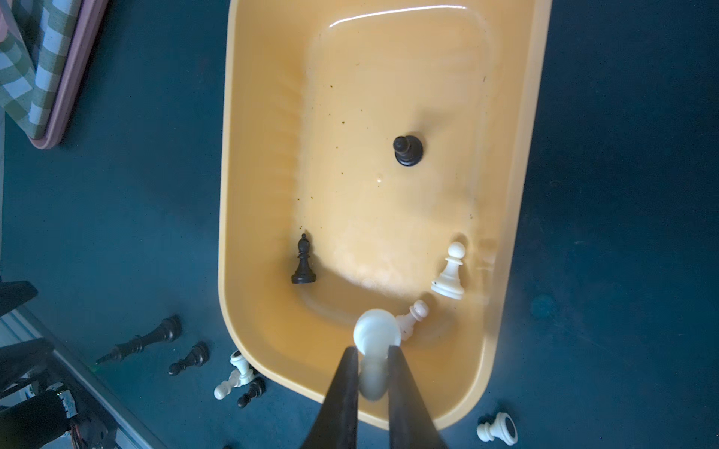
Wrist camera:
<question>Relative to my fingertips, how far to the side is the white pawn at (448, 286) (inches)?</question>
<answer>2.1 in to the right</answer>
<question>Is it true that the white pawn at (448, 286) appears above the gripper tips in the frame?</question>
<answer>yes</answer>
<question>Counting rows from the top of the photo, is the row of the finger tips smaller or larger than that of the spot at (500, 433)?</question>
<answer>smaller</answer>
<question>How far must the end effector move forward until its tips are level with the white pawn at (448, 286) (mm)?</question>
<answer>65 mm</answer>
